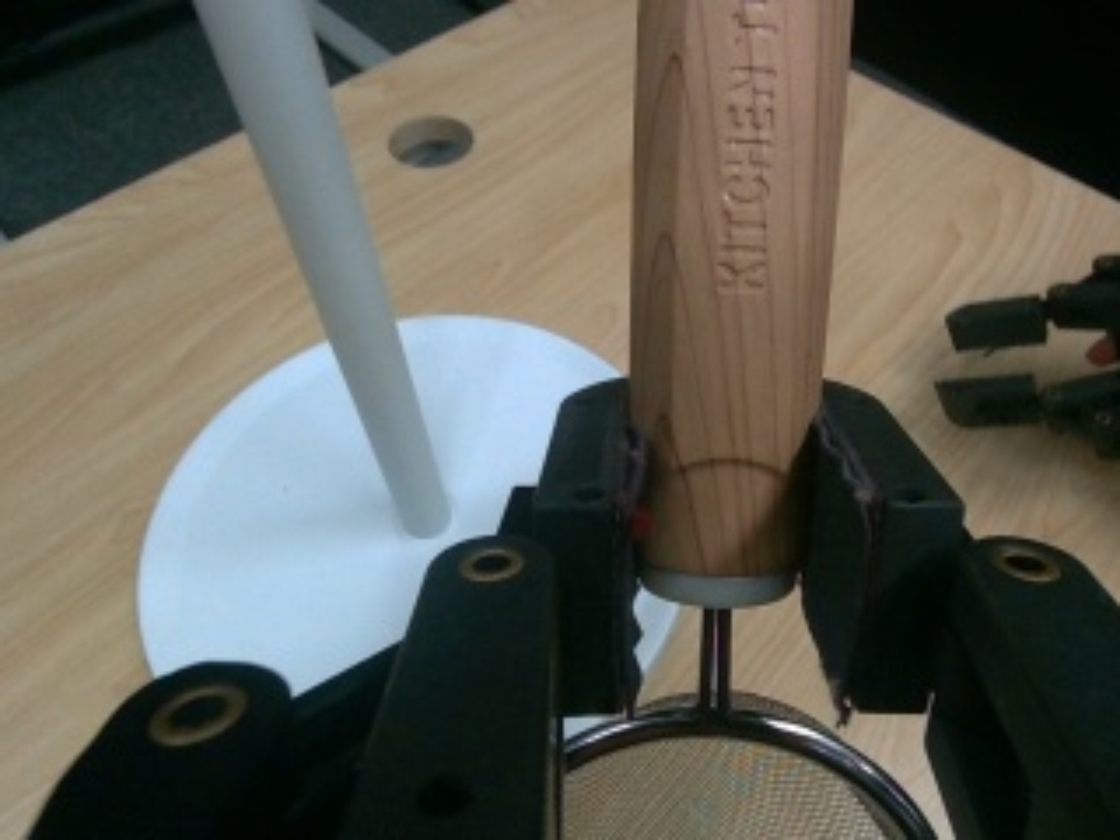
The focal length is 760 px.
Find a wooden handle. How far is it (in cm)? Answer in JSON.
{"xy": [743, 61], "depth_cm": 8.5}
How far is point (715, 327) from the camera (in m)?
0.090
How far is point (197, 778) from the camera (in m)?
0.051
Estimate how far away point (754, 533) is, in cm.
9.5
